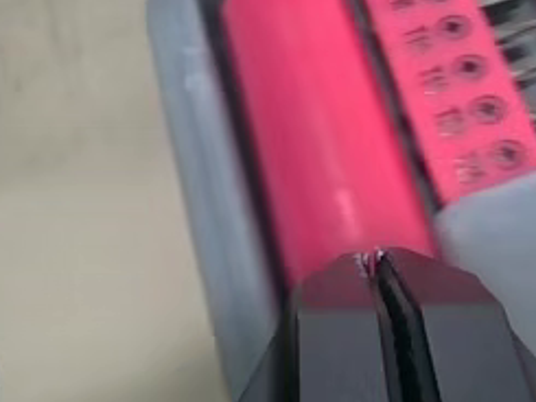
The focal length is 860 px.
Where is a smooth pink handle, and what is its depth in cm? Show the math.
Location: (335, 173)
Endpoints: (252, 132), (382, 100)
Size in pixels = √((382 - 252)² + (132 - 100)²) = 134 px
Real size ≈ 2.0 cm
Distance = focal length × real size / size in pixels = 860 × 2.0 / 134 = 12.8 cm
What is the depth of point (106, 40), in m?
0.170
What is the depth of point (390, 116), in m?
0.129
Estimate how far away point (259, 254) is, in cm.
12.1
